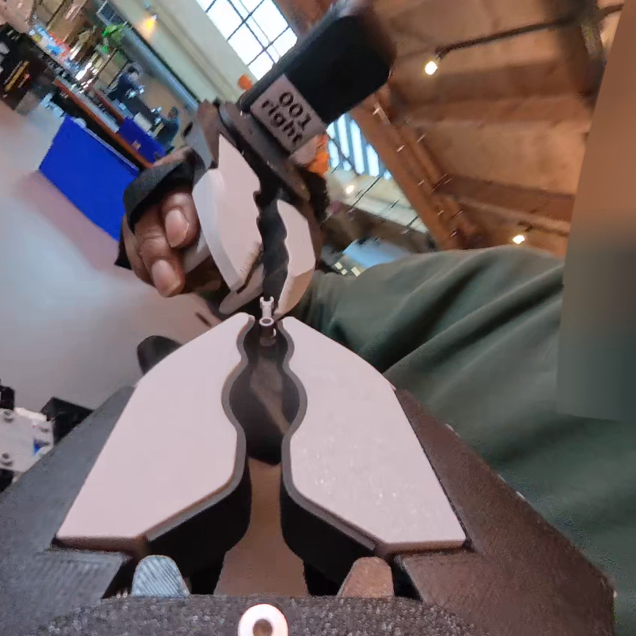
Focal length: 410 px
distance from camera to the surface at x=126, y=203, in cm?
20.4 cm
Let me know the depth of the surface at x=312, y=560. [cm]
7.1 cm
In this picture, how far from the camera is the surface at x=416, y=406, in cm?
9.2 cm
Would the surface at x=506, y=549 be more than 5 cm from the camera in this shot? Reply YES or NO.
YES
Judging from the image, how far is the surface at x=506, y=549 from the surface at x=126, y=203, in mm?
211 mm
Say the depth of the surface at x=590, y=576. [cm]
6.1 cm
